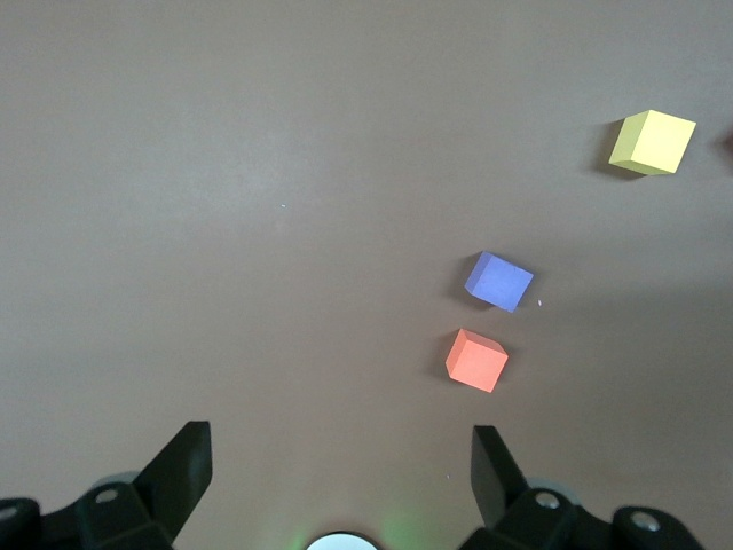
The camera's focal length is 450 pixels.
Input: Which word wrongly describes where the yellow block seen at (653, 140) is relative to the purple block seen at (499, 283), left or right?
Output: Left
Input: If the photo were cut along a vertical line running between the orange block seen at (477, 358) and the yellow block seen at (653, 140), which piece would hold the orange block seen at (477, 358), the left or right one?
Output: Left
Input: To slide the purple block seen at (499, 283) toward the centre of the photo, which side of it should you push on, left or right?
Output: Right
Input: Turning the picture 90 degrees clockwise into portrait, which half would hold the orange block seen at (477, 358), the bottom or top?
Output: Bottom
